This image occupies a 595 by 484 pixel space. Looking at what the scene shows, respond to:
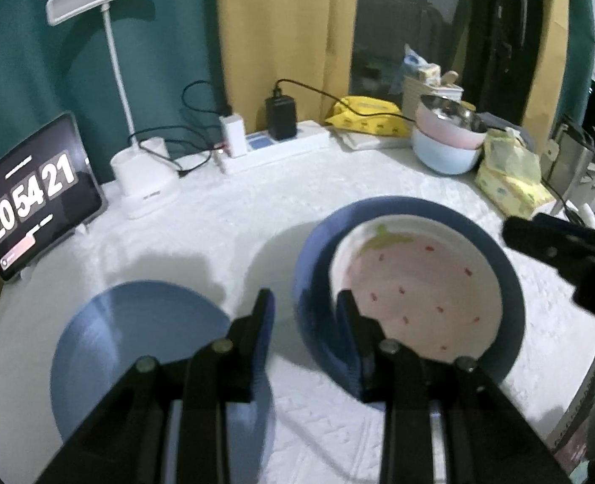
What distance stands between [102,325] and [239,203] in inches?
8.77

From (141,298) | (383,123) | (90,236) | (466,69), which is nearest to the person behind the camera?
(141,298)

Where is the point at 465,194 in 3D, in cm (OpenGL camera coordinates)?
(25.3, 7.0, -32.7)

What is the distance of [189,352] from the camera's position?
187 mm

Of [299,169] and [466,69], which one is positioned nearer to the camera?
[299,169]

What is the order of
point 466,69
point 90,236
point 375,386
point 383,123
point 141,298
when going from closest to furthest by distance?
point 375,386 < point 141,298 < point 90,236 < point 383,123 < point 466,69

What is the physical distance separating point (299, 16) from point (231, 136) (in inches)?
8.50

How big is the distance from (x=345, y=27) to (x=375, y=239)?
0.369m

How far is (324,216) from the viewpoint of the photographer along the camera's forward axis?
0.308 m

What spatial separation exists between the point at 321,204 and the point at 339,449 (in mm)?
269

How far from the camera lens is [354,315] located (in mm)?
101

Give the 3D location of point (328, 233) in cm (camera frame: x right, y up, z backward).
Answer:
(2.2, 0.6, -18.0)

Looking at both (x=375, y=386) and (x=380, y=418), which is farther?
(x=380, y=418)

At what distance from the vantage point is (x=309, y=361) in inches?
7.65

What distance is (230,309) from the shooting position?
228 millimetres

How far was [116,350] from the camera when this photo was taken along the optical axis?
0.176 meters

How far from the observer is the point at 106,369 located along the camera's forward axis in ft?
0.532

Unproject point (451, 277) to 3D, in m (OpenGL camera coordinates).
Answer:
(0.119, -0.029, -0.175)

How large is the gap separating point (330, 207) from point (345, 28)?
1.008ft

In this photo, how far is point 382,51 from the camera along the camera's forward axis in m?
0.626

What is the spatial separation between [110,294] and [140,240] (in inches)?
4.82

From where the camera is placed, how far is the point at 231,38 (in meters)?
0.277

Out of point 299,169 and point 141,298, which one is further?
point 299,169
